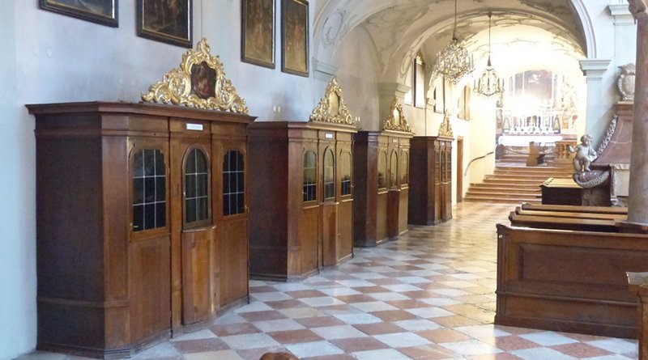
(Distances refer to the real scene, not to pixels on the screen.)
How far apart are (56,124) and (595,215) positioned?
6001 millimetres

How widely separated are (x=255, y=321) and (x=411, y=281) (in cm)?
258

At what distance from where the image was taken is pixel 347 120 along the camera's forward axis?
29.7 ft

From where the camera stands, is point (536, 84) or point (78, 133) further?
point (536, 84)

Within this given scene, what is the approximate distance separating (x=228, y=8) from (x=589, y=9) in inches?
245

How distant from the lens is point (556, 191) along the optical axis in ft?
38.9

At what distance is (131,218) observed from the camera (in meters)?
4.82

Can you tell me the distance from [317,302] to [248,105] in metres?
2.90

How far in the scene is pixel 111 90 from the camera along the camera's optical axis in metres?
5.70

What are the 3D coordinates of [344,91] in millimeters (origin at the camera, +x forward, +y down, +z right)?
(12000, -1749, 409)

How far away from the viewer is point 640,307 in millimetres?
2998

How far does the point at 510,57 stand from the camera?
2359 cm

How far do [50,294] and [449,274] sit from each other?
515 centimetres

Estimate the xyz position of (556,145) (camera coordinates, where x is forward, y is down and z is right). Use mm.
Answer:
(24688, -1420, 9458)

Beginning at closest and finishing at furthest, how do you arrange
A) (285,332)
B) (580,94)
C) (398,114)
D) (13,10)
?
(13,10) → (285,332) → (398,114) → (580,94)

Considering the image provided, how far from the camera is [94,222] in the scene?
4742mm

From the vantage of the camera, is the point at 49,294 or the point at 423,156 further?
the point at 423,156

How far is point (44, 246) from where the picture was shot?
193 inches

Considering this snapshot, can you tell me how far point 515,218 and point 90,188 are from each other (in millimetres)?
4629

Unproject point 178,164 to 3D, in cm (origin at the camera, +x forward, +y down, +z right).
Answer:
(530, -13, -127)

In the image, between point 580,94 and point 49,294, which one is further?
point 580,94

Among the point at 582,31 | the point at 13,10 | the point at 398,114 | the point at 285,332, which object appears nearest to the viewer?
the point at 13,10

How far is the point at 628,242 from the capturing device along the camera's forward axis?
550 cm
